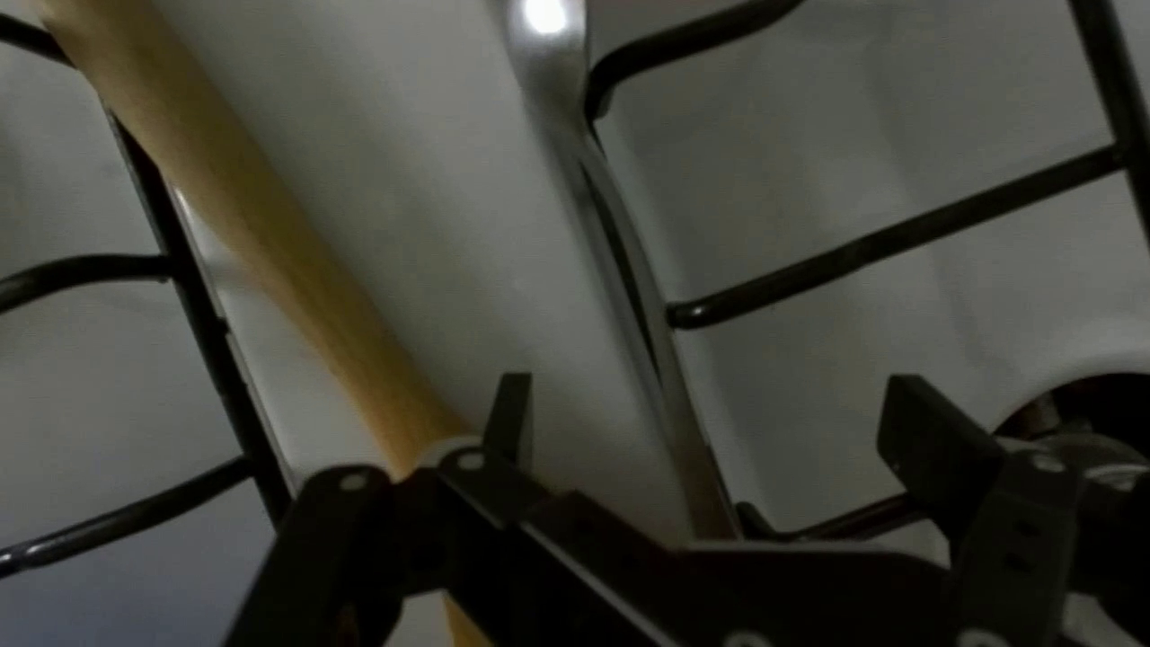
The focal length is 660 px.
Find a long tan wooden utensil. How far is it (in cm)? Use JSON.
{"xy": [264, 243], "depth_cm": 15.8}
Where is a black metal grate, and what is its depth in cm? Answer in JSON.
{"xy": [898, 237], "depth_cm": 15.4}
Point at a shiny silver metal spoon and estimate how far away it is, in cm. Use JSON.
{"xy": [646, 279], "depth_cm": 17.9}
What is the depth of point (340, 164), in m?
0.172
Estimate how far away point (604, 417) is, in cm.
17.8
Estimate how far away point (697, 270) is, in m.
0.197
